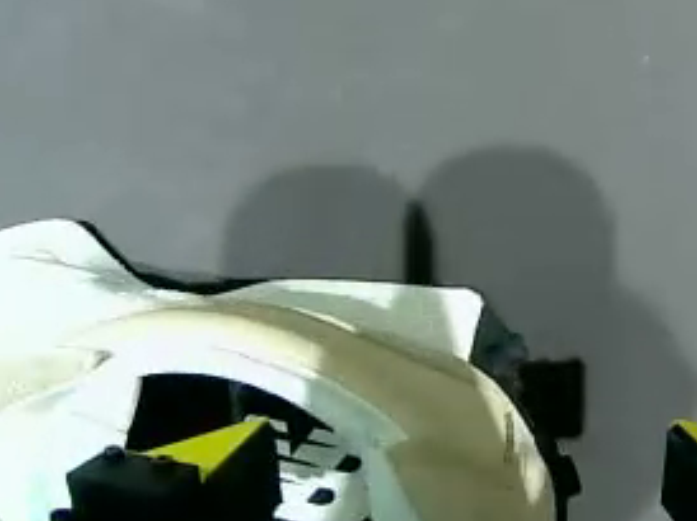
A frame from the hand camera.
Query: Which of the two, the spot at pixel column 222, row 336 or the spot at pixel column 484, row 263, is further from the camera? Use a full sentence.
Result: Between the spot at pixel column 222, row 336 and the spot at pixel column 484, row 263, the object deeper in the scene is the spot at pixel column 484, row 263.
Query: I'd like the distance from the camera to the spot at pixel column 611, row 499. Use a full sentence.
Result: From the lens, the spot at pixel column 611, row 499 is about 0.167 m away.
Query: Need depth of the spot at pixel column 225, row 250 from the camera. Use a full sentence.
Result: The camera sees the spot at pixel column 225, row 250 at a depth of 0.189 m.
